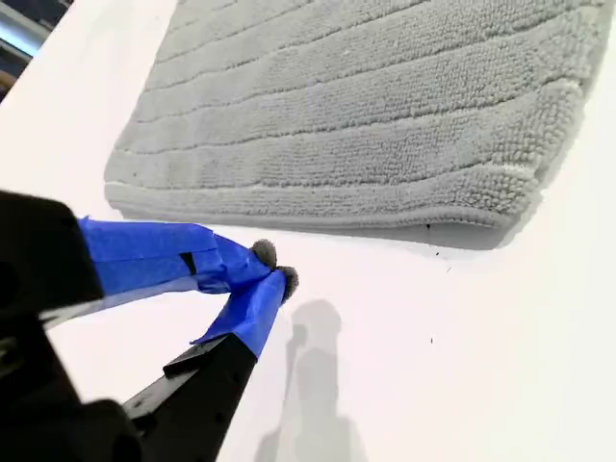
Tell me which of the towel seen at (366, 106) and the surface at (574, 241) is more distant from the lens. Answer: The towel seen at (366, 106).
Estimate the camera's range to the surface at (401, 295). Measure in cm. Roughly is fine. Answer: 13 centimetres.
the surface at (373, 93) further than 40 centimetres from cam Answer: No.
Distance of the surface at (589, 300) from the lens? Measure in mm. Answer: 103 millimetres.
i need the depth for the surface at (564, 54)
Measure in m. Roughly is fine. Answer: 0.12 metres.
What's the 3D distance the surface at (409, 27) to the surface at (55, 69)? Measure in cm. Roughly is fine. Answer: 45 centimetres.
